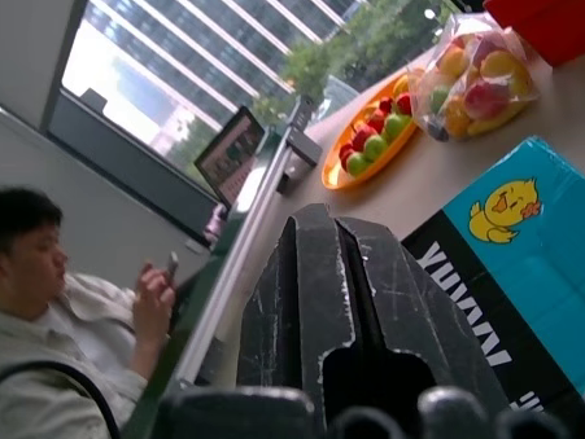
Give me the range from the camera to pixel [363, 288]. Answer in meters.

0.072 meters

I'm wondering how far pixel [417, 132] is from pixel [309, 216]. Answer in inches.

20.4 inches

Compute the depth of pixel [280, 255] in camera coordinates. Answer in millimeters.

78 millimeters

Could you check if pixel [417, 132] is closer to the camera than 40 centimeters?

no

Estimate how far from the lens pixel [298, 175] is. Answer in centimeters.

91.7 centimeters

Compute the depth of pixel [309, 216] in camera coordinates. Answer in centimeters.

8.5 centimeters

